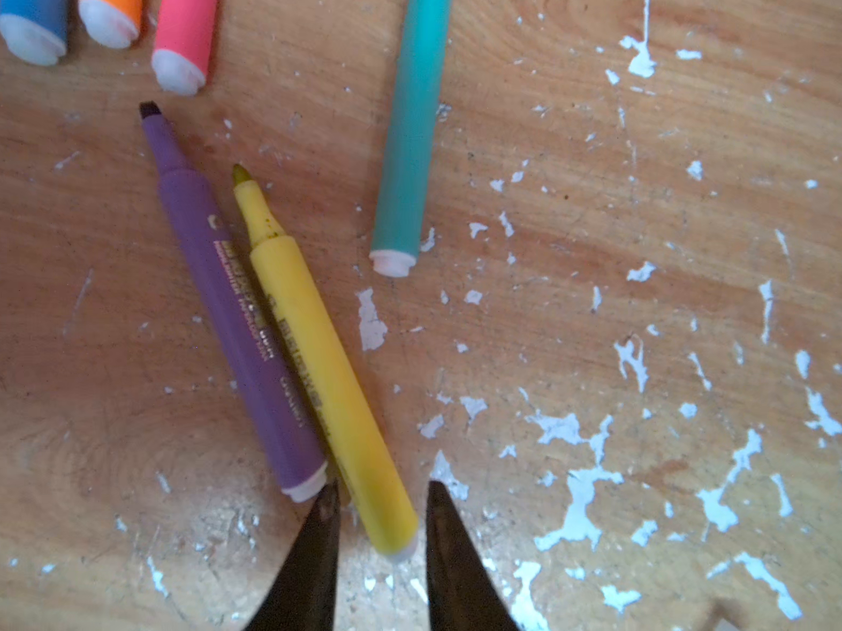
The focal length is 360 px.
**Question:** What's the camera depth reading for the yellow pen at pixel (372, 478)? No need to be exact.
**Answer:** ~11cm

**Question:** Estimate the true distance between the purple pen at pixel (268, 386) and the yellow pen at pixel (372, 478). No need to be exact.
**Answer:** ~4cm

**Question:** Next: overall length of the yellow pen at pixel (372, 478). No need to be exact.
**Answer:** ~12cm

**Question:** For the yellow pen at pixel (372, 478), is its width over 4cm? True or false?
**Answer:** false

**Question:** Depth estimate for the purple pen at pixel (268, 386), please. No need to be exact.
**Answer:** ~11cm

